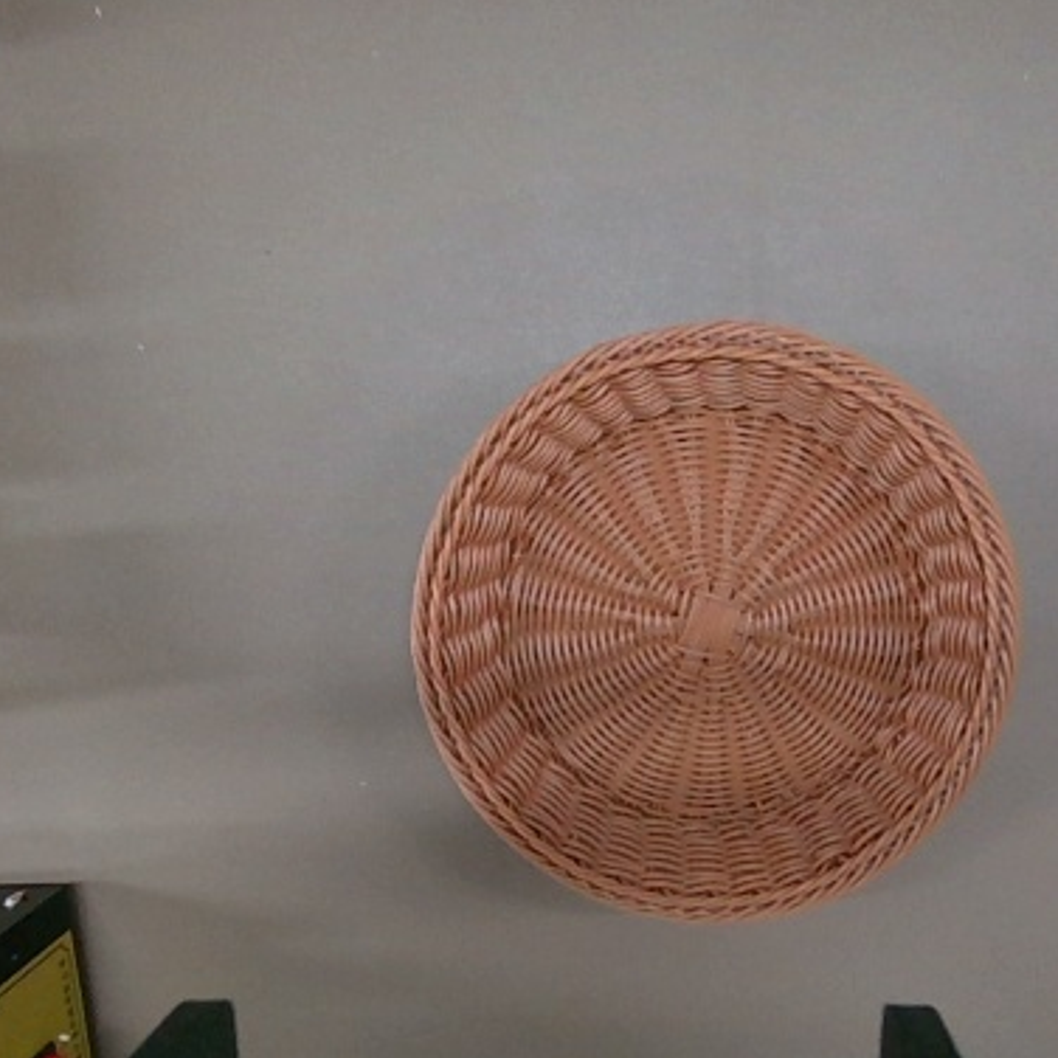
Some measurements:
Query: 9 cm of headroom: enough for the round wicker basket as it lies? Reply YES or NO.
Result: YES
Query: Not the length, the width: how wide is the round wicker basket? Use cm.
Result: 29.0
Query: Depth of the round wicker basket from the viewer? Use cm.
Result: 56.7
